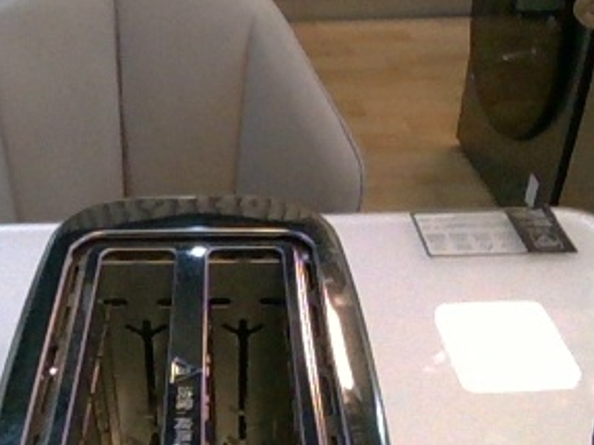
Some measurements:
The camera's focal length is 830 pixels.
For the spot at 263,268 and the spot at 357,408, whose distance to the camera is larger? The spot at 263,268, I'd say.
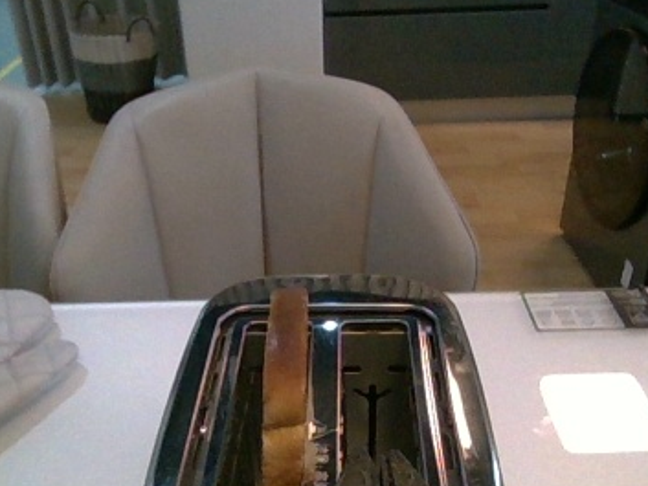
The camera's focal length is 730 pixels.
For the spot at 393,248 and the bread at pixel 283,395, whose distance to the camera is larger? The spot at 393,248, I'd say.
